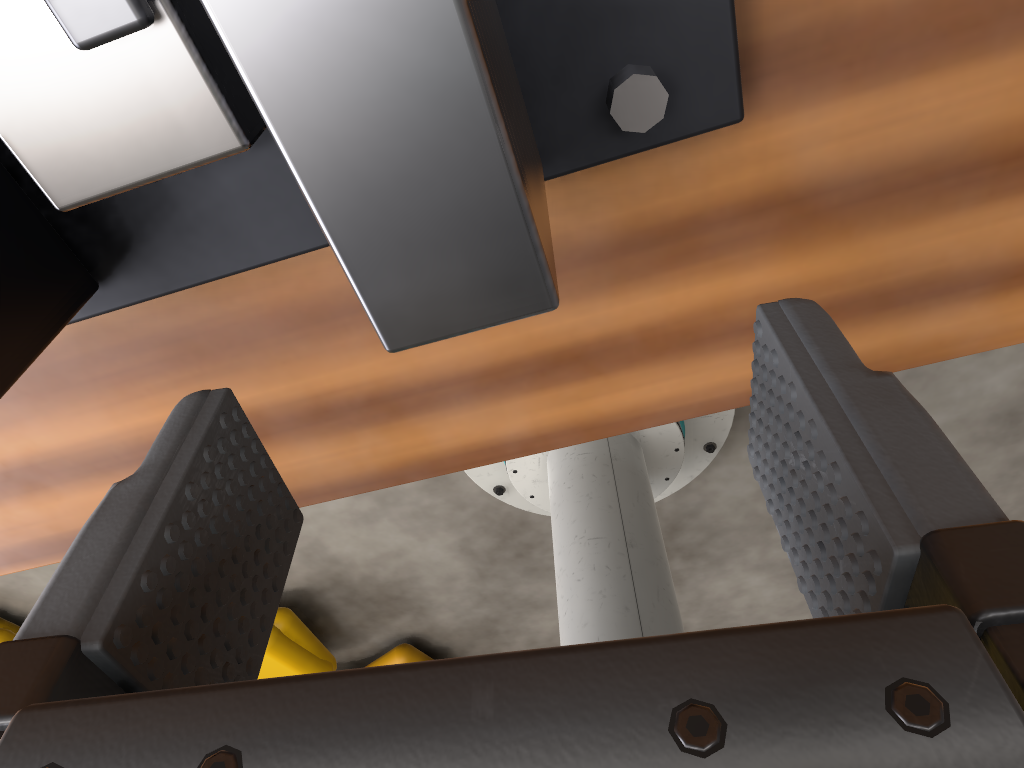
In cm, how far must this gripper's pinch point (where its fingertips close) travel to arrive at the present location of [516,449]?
17.4

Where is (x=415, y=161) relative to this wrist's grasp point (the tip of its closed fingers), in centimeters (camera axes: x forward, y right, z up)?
(-1.0, -1.5, 4.7)

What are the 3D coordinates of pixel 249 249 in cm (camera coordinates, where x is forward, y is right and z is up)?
(21.9, -8.5, 4.4)

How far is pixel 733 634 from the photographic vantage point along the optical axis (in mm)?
63

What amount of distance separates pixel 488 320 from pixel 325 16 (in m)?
0.062

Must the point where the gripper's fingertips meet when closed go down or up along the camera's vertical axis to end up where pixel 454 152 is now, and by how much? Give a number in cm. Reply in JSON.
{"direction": "up", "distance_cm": 4.9}

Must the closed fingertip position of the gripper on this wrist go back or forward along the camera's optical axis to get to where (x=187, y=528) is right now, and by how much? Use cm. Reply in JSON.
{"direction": "back", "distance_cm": 2.7}

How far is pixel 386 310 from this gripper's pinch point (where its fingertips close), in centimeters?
3.5

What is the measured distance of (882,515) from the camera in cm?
7.8

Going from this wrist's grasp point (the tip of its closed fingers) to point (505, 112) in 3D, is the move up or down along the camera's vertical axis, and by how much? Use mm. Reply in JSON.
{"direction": "up", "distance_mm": 58}

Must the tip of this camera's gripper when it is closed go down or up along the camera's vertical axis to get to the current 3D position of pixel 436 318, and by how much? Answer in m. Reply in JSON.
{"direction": "up", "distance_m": 0.021}

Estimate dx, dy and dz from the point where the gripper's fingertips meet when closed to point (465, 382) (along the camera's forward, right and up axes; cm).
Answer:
(14.7, -1.7, 0.8)

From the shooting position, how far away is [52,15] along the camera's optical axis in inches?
5.54

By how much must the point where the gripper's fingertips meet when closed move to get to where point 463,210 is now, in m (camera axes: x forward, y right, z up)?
(-0.004, -0.007, 0.040)

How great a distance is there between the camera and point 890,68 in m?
0.204

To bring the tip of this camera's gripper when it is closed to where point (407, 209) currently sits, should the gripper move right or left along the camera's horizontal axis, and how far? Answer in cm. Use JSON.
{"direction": "left", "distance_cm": 1.8}

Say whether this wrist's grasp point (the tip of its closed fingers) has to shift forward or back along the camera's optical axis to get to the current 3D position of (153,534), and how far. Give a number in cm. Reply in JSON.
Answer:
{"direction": "back", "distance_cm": 3.4}

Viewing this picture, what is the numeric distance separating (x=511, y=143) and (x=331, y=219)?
0.120 ft

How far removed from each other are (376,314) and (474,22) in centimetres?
5.9

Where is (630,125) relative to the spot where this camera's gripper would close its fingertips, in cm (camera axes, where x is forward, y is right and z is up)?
(5.5, 3.5, 7.9)
